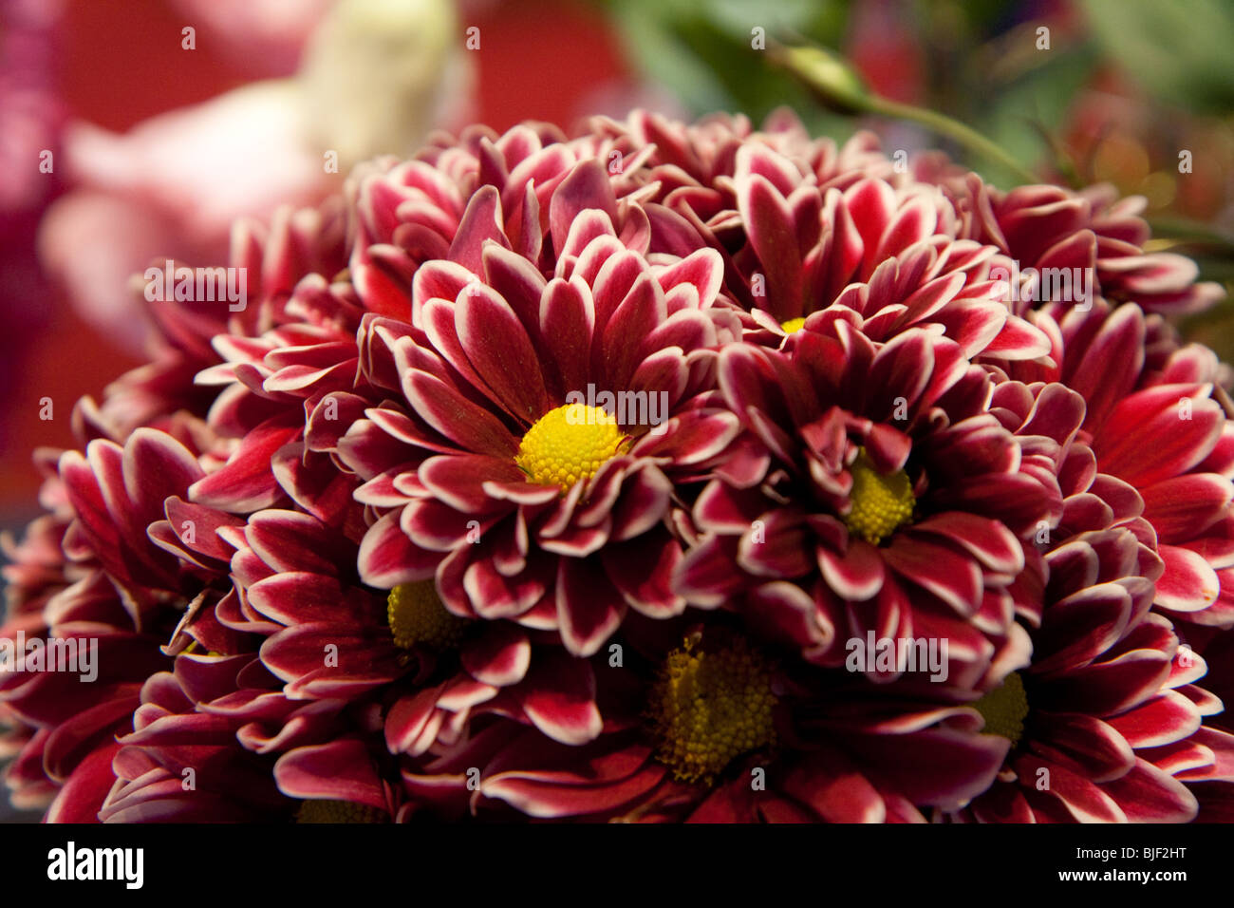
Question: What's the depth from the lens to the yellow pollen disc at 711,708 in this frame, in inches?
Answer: That's 7.0 inches.

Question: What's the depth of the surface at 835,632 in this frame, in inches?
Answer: That's 6.6 inches.

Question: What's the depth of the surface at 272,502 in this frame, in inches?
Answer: That's 7.4 inches.

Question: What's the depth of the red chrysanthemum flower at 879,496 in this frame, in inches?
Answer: That's 7.0 inches.

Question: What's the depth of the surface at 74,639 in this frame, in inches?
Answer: That's 7.9 inches.

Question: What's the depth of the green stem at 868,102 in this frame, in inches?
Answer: That's 10.3 inches.

